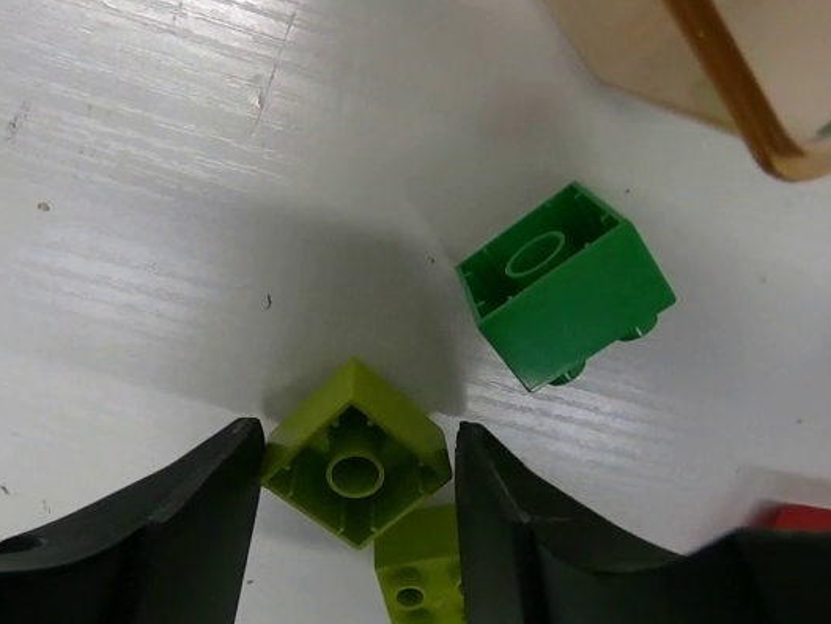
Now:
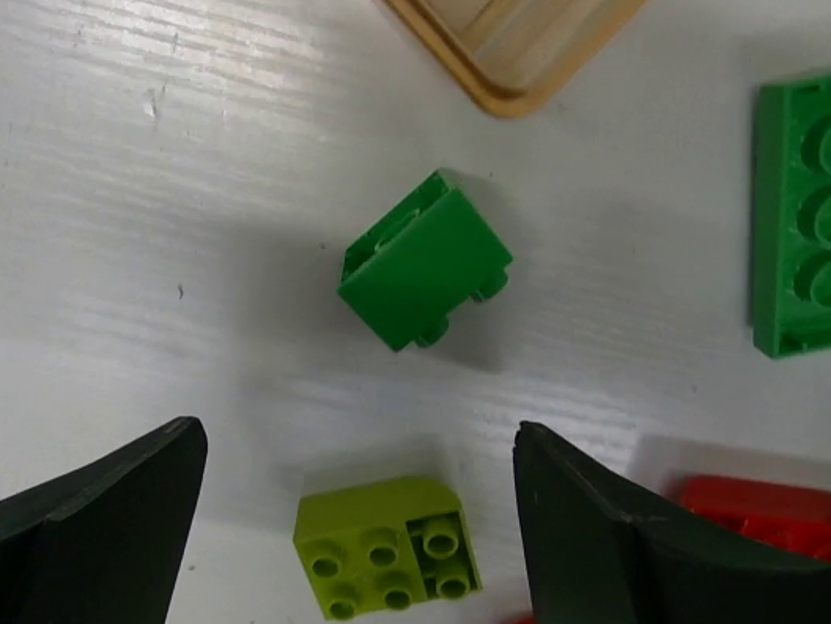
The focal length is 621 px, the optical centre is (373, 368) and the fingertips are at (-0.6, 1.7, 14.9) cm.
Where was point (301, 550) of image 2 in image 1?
[382, 578]
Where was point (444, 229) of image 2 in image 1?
[611, 268]
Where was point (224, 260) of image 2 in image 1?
[322, 271]
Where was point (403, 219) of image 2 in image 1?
[538, 240]
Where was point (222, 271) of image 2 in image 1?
[318, 283]
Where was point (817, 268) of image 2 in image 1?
out of view
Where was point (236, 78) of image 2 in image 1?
[359, 68]
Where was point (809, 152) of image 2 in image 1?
out of view
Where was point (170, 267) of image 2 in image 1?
[259, 274]
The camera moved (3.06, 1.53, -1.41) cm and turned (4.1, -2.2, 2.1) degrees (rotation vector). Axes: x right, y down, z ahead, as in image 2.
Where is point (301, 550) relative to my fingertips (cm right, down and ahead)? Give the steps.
In image 1: (382, 578)
Lens distortion: small
With the camera's turn undone = (382, 578) rotated by (-4.1, 2.2, -2.1) degrees = (415, 628)
Disparity in x = 415 − 301 = 114 px
Pixels from centre = 415 − 373 = 42 px
Depth = (focal length × move right − pixels from centre × move ahead) / disparity = (621 × 3.06 − 42 × (-1.41)) / 114 = (1900.26 − (-59.22)) / 114 = 1959.48 / 114 = 17.2 cm
Right of the camera = (x − centre x) × depth / focal length = (301 − 373) × 17.2 / 621 = -2.0 cm
Down from the camera = (y − centre y) × depth / focal length = (550 − 368) × 17.2 / 621 = 5.0 cm
Offset = (right, down, depth) − fingertips = (-2.0, 5.0, 17.2) − (-0.6, 1.7, 14.9) = (-1.4, 3.3, 2.3) cm
If I closed now, would that point be between the fingertips? no
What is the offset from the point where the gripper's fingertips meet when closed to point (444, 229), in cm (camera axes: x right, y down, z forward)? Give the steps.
In image 1: (611, 268)
Lens distortion: small
With the camera's turn undone = (611, 268) rotated by (-4.1, 2.2, -2.1) degrees = (633, 303)
Disparity in x = 633 − 444 = 189 px
Pixels from centre = 633 − 373 = 260 px
Depth = (focal length × move right − pixels from centre × move ahead) / disparity = (621 × 3.06 − 260 × (-1.41)) / 189 = (1900.26 − (-366.6)) / 189 = 2266.86 / 189 = 12.0 cm
Right of the camera = (x − centre x) × depth / focal length = (444 − 373) × 12.0 / 621 = 1.4 cm
Down from the camera = (y − centre y) × depth / focal length = (229 − 368) × 12.0 / 621 = -2.7 cm
Offset = (right, down, depth) − fingertips = (1.4, -2.7, 12.0) − (-0.6, 1.7, 14.9) = (2.0, -4.4, -2.9) cm
If I closed now, would that point be between the fingertips? no
